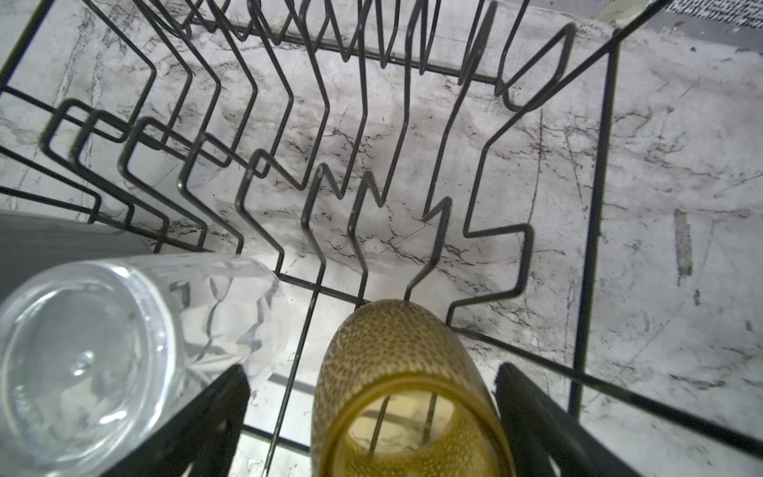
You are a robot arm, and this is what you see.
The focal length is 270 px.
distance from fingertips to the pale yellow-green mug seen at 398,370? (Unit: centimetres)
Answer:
approx 3 cm
